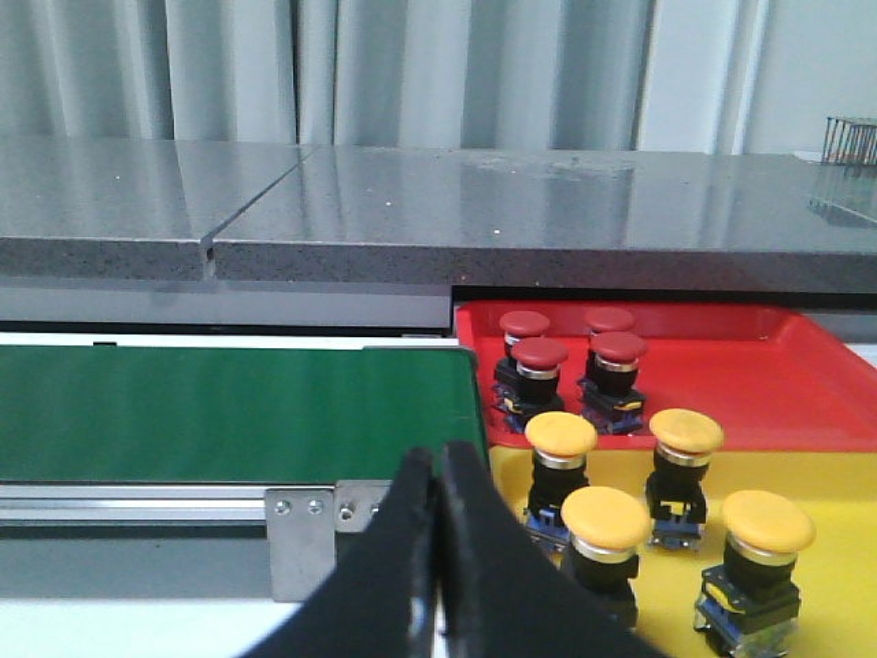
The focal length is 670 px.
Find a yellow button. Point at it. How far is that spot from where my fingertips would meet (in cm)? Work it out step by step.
Where the fingertips would meet: pixel (451, 498), depth ~ 11.7 cm
Yellow button: pixel (600, 514), depth ~ 29.8 cm
Forward = object depth - fingertip depth = 29.8 - 11.7 = 18.1 cm
Right of the fingertips ~ 7.0 cm
Down from the fingertips ~ 5.7 cm
Straight-line distance = sqrt(forward**2 + right**2 + down**2) = sqrt(18.1**2 + 7.0**2 + 5.7**2) = 20.2 cm
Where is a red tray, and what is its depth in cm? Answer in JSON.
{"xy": [784, 387], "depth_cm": 56.7}
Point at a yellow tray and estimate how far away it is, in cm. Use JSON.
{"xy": [832, 485], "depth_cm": 42.6}
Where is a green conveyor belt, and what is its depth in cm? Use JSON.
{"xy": [102, 414], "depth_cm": 37.8}
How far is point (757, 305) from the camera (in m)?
0.647
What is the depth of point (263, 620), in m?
0.337
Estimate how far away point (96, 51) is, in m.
1.163
